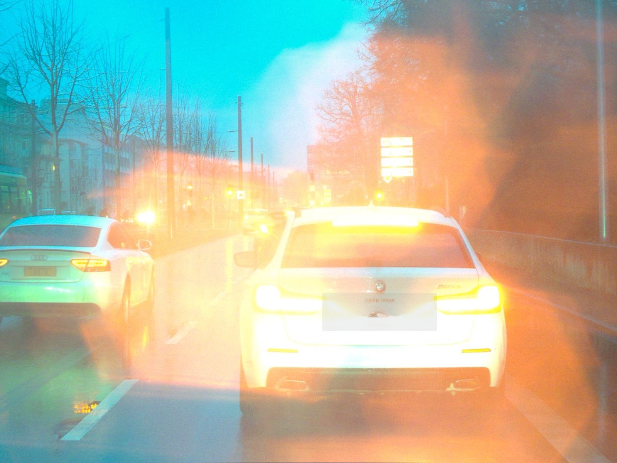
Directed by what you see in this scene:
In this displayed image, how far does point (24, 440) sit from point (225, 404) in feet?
23.4

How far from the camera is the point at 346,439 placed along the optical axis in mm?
8088

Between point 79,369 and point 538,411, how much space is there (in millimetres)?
7689

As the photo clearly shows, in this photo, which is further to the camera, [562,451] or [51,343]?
[51,343]

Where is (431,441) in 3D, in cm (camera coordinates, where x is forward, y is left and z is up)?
(808, -75, -127)

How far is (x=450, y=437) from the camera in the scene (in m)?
8.12

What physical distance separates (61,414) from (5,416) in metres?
0.61

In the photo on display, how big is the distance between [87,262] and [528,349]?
7700 mm

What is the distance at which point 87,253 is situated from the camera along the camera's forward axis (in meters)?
14.8

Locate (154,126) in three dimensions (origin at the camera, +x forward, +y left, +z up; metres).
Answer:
(42.07, 4.89, 3.33)

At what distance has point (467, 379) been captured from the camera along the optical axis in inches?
320

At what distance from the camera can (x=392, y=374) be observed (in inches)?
319

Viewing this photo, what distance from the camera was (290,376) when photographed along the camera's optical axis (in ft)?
26.8

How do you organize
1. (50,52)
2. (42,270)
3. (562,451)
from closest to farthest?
1. (562,451)
2. (42,270)
3. (50,52)

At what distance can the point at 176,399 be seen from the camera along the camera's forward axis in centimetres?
806

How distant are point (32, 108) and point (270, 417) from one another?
2506cm

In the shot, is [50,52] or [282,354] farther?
[50,52]

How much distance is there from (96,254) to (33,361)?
1.38 metres

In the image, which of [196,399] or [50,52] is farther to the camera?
[50,52]

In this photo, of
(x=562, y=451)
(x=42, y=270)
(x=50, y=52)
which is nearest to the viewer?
(x=562, y=451)

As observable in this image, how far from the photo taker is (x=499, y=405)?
8.14 m

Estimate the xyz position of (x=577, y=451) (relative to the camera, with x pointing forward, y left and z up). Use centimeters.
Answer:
(806, -164, -133)

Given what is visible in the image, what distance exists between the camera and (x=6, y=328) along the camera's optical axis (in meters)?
14.7
